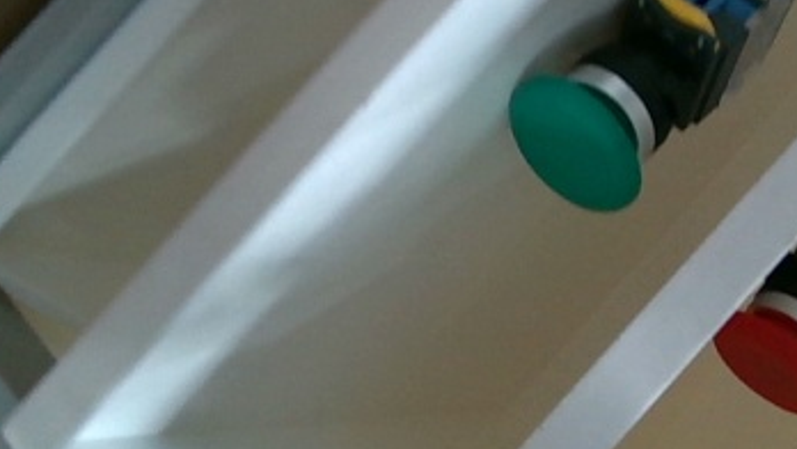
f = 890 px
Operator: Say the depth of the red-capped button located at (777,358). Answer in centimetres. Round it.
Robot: 24 centimetres.
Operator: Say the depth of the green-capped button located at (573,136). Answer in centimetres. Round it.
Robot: 20 centimetres.
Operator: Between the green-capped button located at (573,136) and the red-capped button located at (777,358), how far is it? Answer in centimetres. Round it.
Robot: Roughly 9 centimetres in a straight line.
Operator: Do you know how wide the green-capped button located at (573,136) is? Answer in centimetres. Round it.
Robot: Looks like 4 centimetres.
